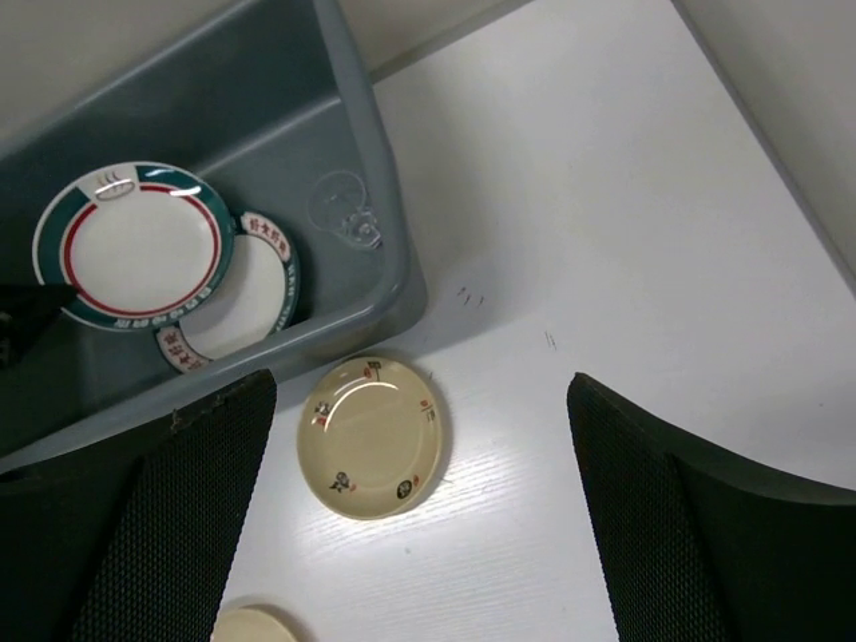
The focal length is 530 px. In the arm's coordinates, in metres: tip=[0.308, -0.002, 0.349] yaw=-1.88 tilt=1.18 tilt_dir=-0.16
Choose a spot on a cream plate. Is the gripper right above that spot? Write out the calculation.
Cream plate: pixel (369, 435)
Spot straight below the gripper: (568, 440)
Error right in the image ≈ -0.189 m
Error up in the image ≈ 0.007 m
Image right, in the arm's axes = (cos(yaw), sin(yaw)) = (cos(-1.88), sin(-1.88)) = (-0.304, -0.953)
Image up, in the arm's axes = (-sin(yaw), cos(yaw)) = (0.953, -0.304)
Move = error right × image right + error up × image up = -0.189 × (-0.304, -0.953) + 0.007 × (0.953, -0.304) = (0.064, 0.178) m
Target = tip + move = (0.308, -0.002) + (0.064, 0.178) = (0.372, 0.176) m
Length of the move = √(0.064² + 0.178²) = 0.189 m
Lined up (within 0.02 m)? 0.189 ≥ 0.02, so no
